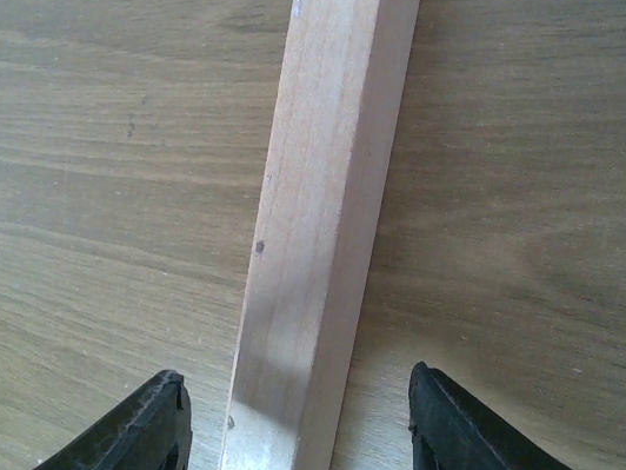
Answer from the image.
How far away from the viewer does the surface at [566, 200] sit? 96 mm.
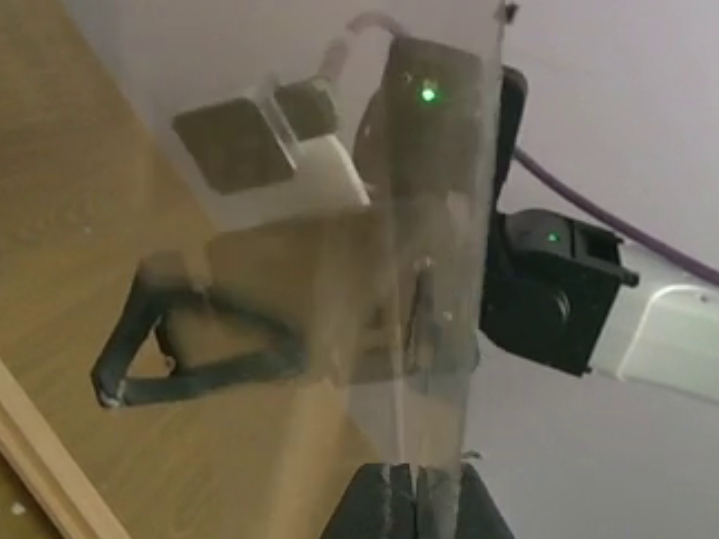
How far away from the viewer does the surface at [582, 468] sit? 837 mm.
